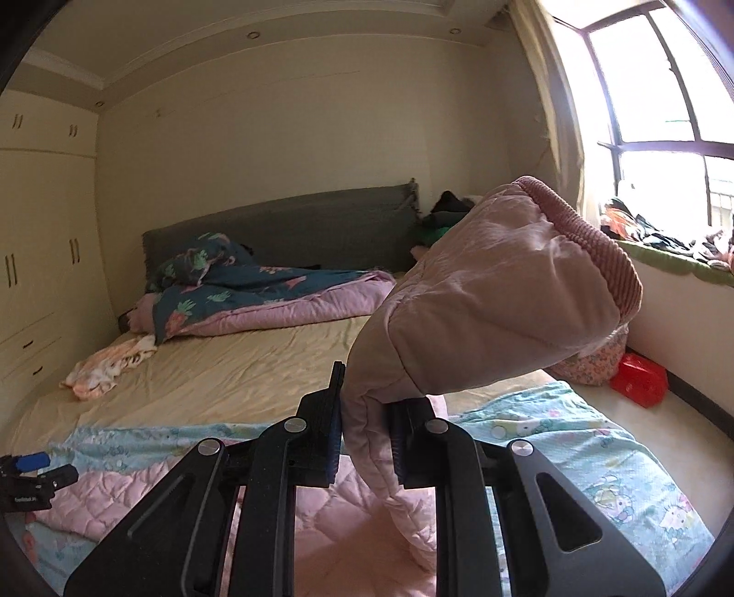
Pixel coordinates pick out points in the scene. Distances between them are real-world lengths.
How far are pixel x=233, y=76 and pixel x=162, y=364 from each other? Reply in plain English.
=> The segment joining pixel x=233, y=76 and pixel x=162, y=364 has a length of 230 cm.
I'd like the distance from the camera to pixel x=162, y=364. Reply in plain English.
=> The picture puts pixel x=162, y=364 at a depth of 90 cm.
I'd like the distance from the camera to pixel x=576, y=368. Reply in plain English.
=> Measured from the camera, pixel x=576, y=368 is 107 cm away.
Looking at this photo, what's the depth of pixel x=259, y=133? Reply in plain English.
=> Measured from the camera, pixel x=259, y=133 is 181 cm away.
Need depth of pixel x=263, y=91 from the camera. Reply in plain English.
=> Relative to the camera, pixel x=263, y=91 sits at a depth of 171 cm.
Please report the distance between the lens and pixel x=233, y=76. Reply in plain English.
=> Pixel x=233, y=76 is at a depth of 162 cm.
